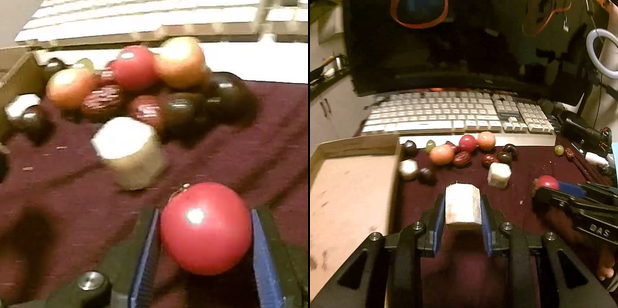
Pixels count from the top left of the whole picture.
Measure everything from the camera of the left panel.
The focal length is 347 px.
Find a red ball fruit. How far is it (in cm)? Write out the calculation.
Pixel: (207, 228)
Edges: (160, 231), (251, 226)
Apparent span = sqrt((251 - 160)^2 + (231 - 226)^2) = 91 px
True span: about 3.0 cm
Distance from the camera = focal length * true span / apparent span = 347 * 3.0 / 91 = 11.4 cm
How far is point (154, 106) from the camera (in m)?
0.196
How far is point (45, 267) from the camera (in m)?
0.158
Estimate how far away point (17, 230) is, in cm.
18.1
